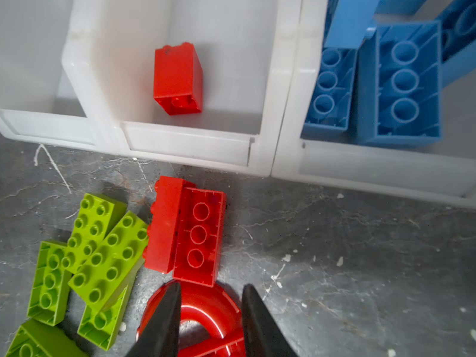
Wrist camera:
> how far do I still have to push forward to be even with the lime green brick @ x=104, y=275
No need to be exact. Write numbers in words.
thirty-eight millimetres
> Check: the lime green brick @ x=104, y=275 lies to the left of the end effector?
yes
